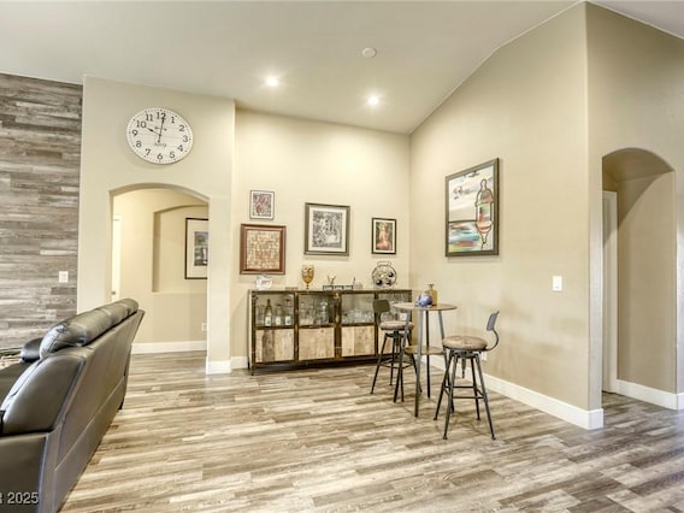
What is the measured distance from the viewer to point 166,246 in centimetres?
609

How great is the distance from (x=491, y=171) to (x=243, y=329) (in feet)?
11.8

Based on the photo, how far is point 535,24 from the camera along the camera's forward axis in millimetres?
3562

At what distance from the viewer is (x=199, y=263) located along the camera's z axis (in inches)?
245

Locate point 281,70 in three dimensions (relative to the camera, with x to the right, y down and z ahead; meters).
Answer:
(-0.68, -2.10, 4.30)

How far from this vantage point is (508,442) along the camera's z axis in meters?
2.80

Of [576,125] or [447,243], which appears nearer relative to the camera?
[576,125]

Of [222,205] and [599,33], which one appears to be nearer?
[599,33]

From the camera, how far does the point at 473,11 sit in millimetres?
3433

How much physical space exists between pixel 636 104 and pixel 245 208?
4357 millimetres

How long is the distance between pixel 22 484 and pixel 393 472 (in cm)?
189

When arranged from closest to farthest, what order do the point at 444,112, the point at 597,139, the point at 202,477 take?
the point at 202,477
the point at 597,139
the point at 444,112

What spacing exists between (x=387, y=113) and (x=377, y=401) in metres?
3.77

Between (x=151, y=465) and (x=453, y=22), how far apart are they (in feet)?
14.5

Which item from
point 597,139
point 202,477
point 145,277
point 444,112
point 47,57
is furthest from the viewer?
point 145,277

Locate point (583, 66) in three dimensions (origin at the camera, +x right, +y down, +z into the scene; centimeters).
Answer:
(204, -160, 312)

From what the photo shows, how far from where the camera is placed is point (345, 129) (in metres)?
5.57

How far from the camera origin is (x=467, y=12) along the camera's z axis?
3.45 m

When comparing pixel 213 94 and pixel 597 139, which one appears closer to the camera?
pixel 597 139

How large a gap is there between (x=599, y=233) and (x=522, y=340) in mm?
1248

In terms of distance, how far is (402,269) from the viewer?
578 centimetres

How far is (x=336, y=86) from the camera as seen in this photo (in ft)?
15.2

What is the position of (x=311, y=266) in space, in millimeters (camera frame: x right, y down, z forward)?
(-413, 141, 5228)
